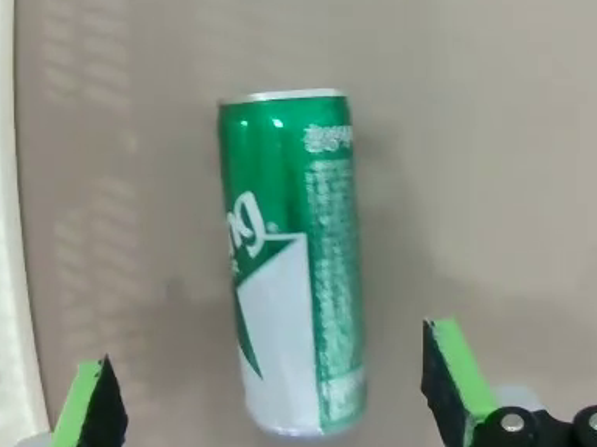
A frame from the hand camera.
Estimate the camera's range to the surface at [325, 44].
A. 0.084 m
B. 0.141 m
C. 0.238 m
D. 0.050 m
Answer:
C. 0.238 m
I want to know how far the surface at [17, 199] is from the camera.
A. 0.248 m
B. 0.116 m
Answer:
A. 0.248 m
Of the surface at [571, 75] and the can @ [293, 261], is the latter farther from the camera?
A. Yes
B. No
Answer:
B. No
